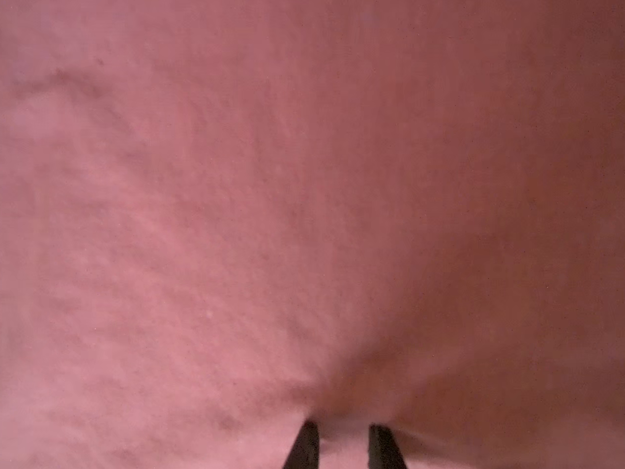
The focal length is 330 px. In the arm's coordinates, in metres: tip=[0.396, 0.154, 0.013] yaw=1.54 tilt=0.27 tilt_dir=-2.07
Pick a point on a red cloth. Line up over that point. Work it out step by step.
Red cloth: pixel (235, 200)
Where the gripper would land: (341, 434)
Gap right in the picture ≈ -0.025 m
Gap up in the picture ≈ 0.064 m
Picture right, in the arm's axes = (cos(yaw), sin(yaw)) = (cos(1.54), sin(1.54)) = (0.031, 1.000)
Picture up, in the arm's axes = (-sin(yaw), cos(yaw)) = (-1.000, 0.031)
Move = gap right × picture right + gap up × picture up = -0.025 × (0.031, 1.000) + 0.064 × (-1.000, 0.031) = (-0.065, -0.023) m
Target = tip + move = (0.396, 0.154) + (-0.065, -0.023) = (0.331, 0.131) m
Distance to move = √((-0.065)² + (-0.023)²) = 0.069 m
Lined up before the move (within 0.02 m)? 0.069 ≥ 0.02, so no
